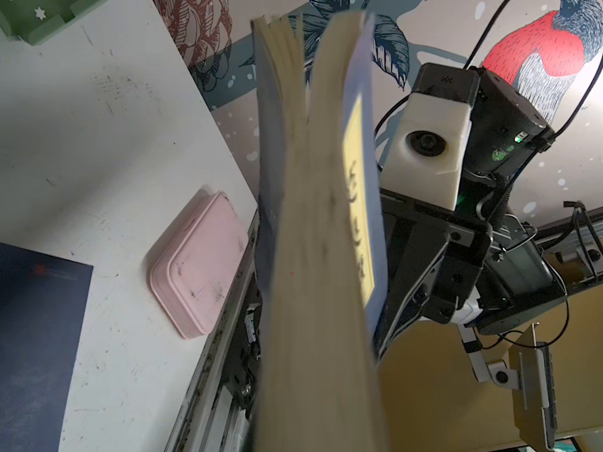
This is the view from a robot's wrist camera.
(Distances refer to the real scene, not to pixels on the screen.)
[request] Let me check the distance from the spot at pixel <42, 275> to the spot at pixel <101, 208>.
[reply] 105mm
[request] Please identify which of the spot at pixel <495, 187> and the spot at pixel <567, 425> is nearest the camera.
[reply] the spot at pixel <495, 187>
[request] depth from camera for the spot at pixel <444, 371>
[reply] 1066mm
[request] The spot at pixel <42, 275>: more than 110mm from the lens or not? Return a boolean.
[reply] true
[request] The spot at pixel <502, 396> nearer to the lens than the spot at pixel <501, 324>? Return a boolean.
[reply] false
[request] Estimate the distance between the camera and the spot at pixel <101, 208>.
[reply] 337mm
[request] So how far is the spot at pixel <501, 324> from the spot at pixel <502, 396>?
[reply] 745mm
